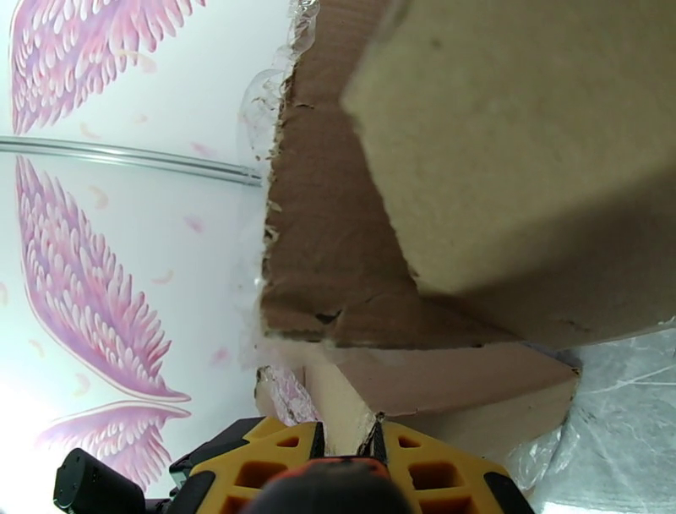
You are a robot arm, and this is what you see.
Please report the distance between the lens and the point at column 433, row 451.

Roughly 0.071m.

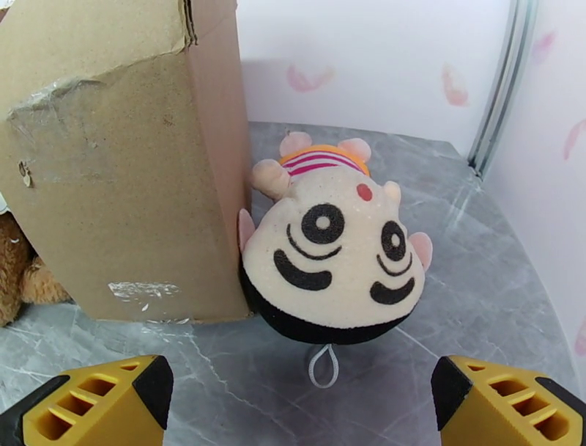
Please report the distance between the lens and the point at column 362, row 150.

Roughly 0.261m.

